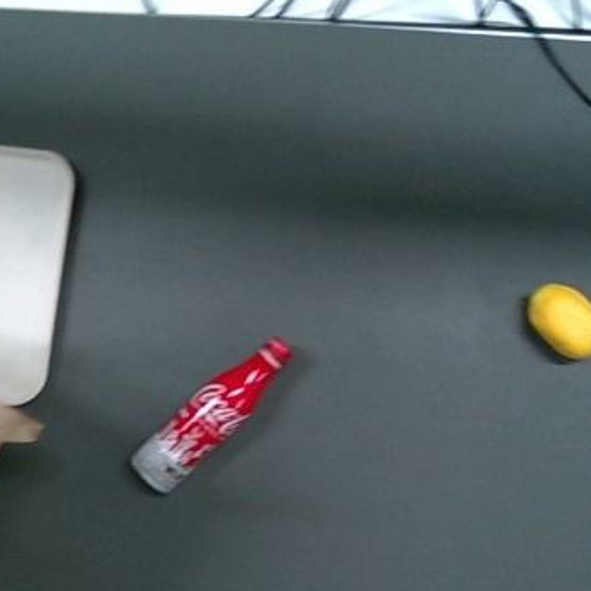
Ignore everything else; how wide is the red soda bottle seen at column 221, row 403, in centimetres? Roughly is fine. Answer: roughly 5 cm
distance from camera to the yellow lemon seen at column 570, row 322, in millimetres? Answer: Close to 675 mm.
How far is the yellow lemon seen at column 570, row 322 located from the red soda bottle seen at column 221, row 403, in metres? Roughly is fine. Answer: Roughly 0.35 m.
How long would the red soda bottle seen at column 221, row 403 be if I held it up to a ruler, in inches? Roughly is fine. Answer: It comes to about 8 in.
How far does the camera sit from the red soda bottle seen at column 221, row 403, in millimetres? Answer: Depth: 677 mm.
